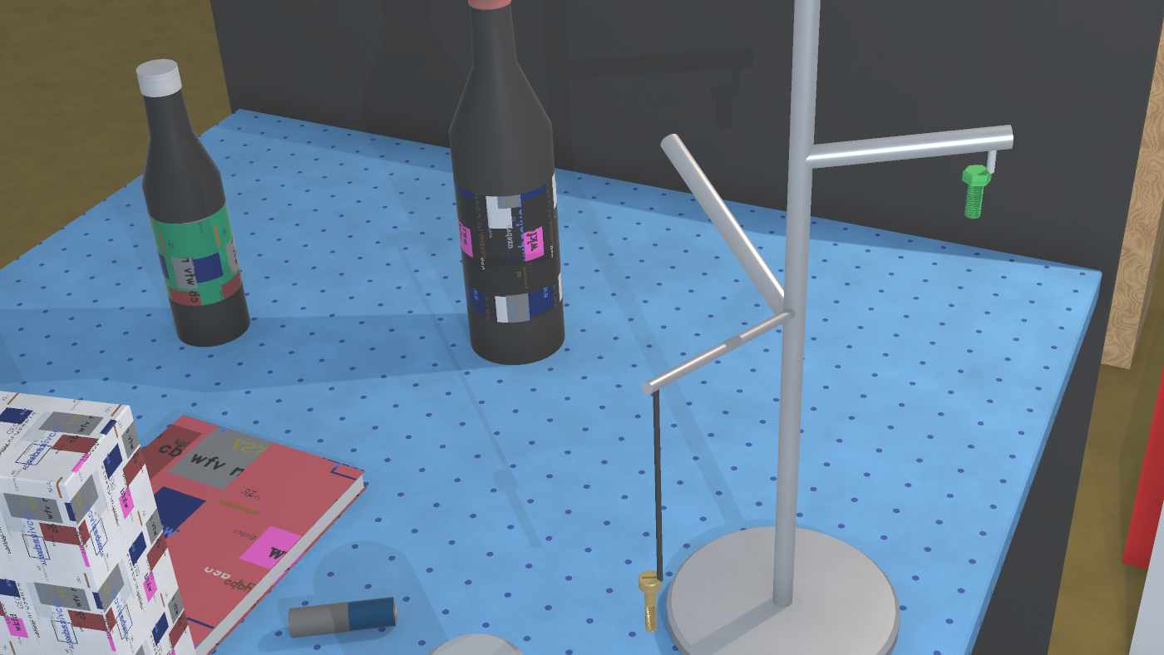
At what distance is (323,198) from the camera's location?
1404 millimetres

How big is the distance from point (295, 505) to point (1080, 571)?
148.1 centimetres

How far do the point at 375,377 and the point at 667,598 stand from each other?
34.0 centimetres

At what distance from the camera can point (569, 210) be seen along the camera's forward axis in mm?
1363

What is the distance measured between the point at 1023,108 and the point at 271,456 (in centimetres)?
65.0

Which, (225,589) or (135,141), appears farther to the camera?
(135,141)

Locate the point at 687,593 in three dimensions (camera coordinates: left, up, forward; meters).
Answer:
(-0.065, -0.165, 0.924)

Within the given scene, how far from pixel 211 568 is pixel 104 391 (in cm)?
26.1

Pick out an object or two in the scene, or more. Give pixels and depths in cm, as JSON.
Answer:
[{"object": "bottle", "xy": [189, 217], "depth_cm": 113.7}, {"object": "battery", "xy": [342, 617], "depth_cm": 91.8}]

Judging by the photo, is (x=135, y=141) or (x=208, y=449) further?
(x=135, y=141)

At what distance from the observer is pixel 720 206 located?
834 mm

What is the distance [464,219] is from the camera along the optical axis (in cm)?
110.7

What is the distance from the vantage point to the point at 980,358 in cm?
114.1

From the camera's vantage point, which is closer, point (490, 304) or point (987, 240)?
point (490, 304)

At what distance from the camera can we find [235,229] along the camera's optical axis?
1.362 metres

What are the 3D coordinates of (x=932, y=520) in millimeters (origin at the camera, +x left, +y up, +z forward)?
(-234, -129, 990)

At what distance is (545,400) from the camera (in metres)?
1.122

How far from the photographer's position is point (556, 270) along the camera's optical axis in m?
1.141
